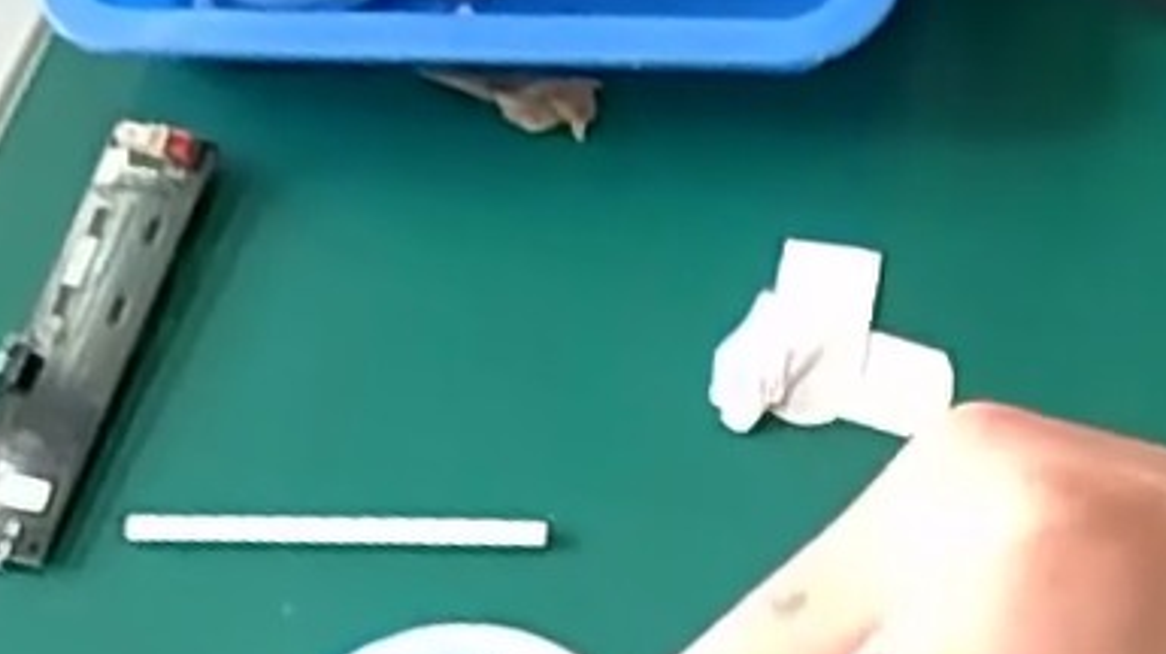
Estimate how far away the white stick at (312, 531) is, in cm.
33.6
